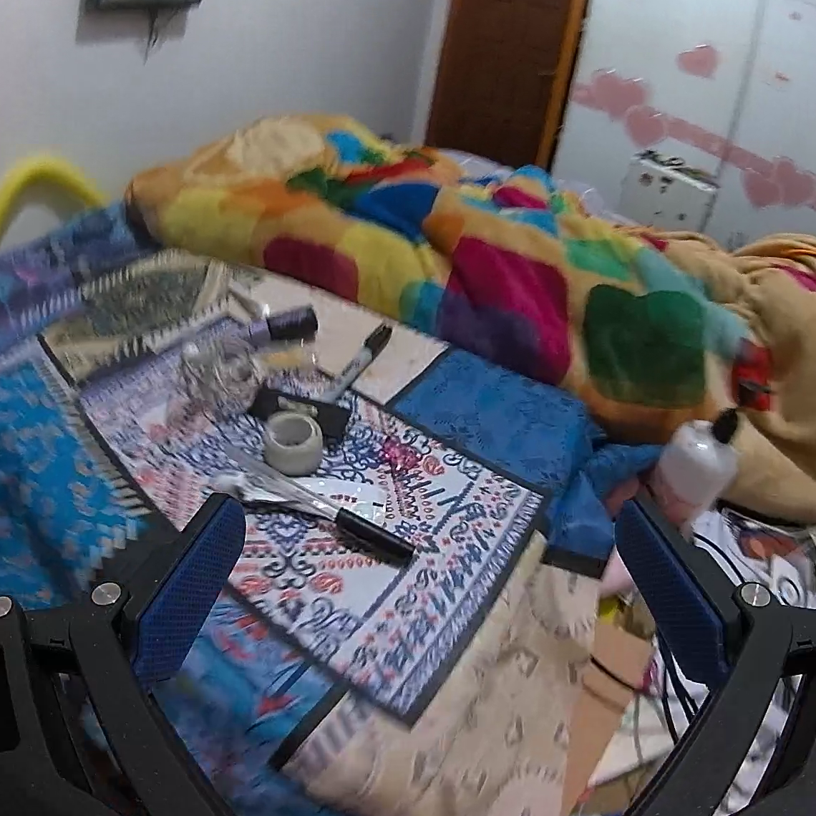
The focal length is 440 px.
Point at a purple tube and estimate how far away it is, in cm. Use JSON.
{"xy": [286, 324], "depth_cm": 35.7}
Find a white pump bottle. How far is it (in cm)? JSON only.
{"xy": [698, 469], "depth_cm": 31.9}
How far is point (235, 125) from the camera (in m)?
1.40
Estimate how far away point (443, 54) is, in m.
2.26
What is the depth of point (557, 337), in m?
0.42
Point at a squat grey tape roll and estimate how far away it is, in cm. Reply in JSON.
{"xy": [293, 442], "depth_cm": 27.8}
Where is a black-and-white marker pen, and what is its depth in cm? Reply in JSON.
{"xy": [361, 527], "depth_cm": 23.3}
